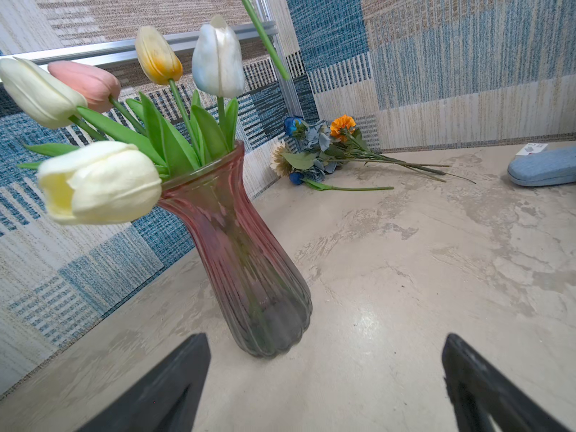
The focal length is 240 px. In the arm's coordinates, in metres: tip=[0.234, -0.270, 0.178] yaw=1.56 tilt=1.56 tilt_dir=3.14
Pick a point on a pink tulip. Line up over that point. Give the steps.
Pink tulip: at (85, 78)
Going straight down, the gripper lands: below the picture
Gap right in the picture ≈ -0.152 m
Gap up in the picture ≈ 0.156 m
Picture right, in the arm's axes = (cos(yaw), sin(yaw)) = (cos(1.56), sin(1.56)) = (0.011, 1.000)
Picture up, in the arm's axes = (-sin(yaw), cos(yaw)) = (-1.000, 0.011)
Move = gap right × picture right + gap up × picture up = -0.152 × (0.011, 1.000) + 0.156 × (-1.000, 0.011) = (-0.158, -0.150) m
Target = tip + move = (0.234, -0.270) + (-0.158, -0.150) = (0.076, -0.420) m
Length of the move = √((-0.158)² + (-0.150)²) = 0.218 m
Lined up before the move (within 0.02 m)? 0.218 ≥ 0.02, so no
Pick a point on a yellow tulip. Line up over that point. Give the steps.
Yellow tulip: at (157, 59)
Going straight down, the gripper lands: below the picture
Gap right in the picture ≈ -0.111 m
Gap up in the picture ≈ 0.196 m
Picture right, in the arm's axes = (cos(yaw), sin(yaw)) = (cos(1.56), sin(1.56)) = (0.011, 1.000)
Picture up, in the arm's axes = (-sin(yaw), cos(yaw)) = (-1.000, 0.011)
Move = gap right × picture right + gap up × picture up = -0.111 × (0.011, 1.000) + 0.196 × (-1.000, 0.011) = (-0.197, -0.109) m
Target = tip + move = (0.234, -0.270) + (-0.197, -0.109) = (0.037, -0.379) m
Length of the move = √((-0.197)² + (-0.109)²) = 0.225 m
Lined up before the move (within 0.02 m)? 0.225 ≥ 0.02, so no
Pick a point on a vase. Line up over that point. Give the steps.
Vase: at (256, 279)
Going straight down, the gripper lands: below the picture
Gap right in the picture ≈ -0.087 m
Gap up in the picture ≈ 0.127 m
Picture right, in the arm's axes = (cos(yaw), sin(yaw)) = (cos(1.56), sin(1.56)) = (0.011, 1.000)
Picture up, in the arm's axes = (-sin(yaw), cos(yaw)) = (-1.000, 0.011)
Move = gap right × picture right + gap up × picture up = -0.087 × (0.011, 1.000) + 0.127 × (-1.000, 0.011) = (-0.128, -0.086) m
Target = tip + move = (0.234, -0.270) + (-0.128, -0.086) = (0.106, -0.356) m
Length of the move = √((-0.128)² + (-0.086)²) = 0.154 m
Lined up before the move (within 0.02 m)? 0.154 ≥ 0.02, so no
